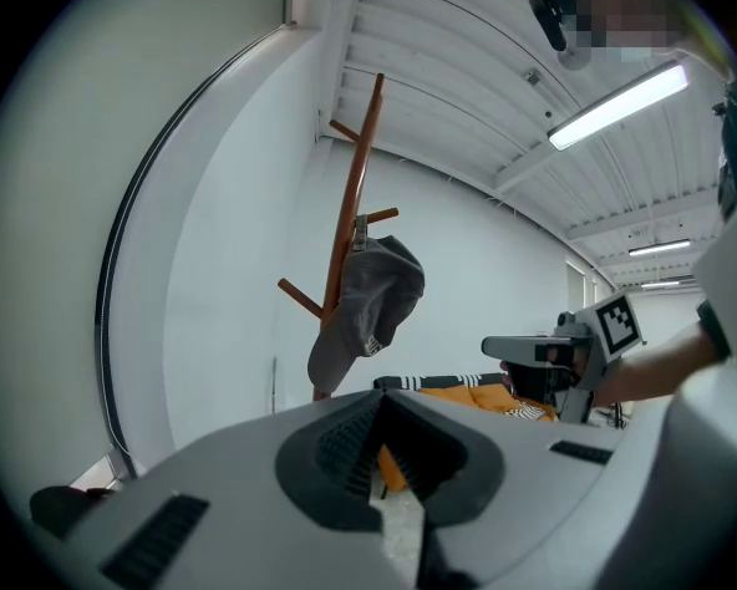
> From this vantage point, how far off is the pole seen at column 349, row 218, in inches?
Roughly 12.3 inches from the viewpoint.
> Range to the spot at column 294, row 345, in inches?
Somewhere near 48.6 inches.
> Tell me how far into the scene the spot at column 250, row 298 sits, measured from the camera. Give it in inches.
The depth is 31.9 inches.
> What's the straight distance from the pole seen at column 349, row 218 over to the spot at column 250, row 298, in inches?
~28.8 inches
